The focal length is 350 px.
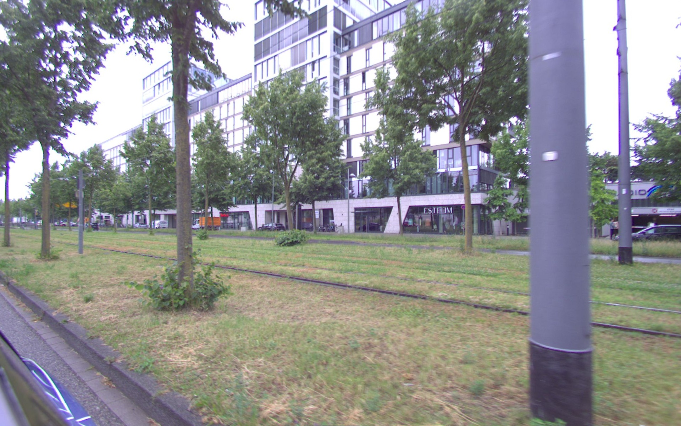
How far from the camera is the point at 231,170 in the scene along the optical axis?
27809 millimetres

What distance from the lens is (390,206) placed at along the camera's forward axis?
4514cm

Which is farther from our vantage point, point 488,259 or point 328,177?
point 328,177

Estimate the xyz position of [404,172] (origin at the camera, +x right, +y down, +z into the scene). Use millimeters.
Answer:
(5116, -2800, 26114)

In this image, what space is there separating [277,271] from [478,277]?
5422 mm

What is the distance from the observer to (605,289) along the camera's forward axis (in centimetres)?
723

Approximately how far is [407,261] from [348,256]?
314 centimetres

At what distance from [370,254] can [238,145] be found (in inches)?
2275

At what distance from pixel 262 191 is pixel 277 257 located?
27.4 metres

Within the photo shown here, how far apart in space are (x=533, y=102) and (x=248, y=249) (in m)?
19.3

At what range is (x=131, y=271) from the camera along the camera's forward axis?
35.1 ft

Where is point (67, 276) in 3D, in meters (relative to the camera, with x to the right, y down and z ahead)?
(-6.93, 1.62, 9.16)

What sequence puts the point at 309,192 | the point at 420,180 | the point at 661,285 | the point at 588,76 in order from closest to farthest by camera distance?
the point at 588,76, the point at 661,285, the point at 420,180, the point at 309,192

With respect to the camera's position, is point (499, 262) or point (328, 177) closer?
point (499, 262)

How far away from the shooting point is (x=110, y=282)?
27.0ft

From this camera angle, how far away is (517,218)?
3612 centimetres

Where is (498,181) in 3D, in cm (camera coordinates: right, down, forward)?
(1703, -303, 3690)

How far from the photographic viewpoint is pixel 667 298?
245 inches

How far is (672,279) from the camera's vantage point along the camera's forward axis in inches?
341

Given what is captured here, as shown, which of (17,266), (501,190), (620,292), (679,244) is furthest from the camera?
(501,190)

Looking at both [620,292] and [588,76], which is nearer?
[588,76]

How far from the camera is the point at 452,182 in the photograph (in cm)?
4429

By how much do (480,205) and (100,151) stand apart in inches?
1904
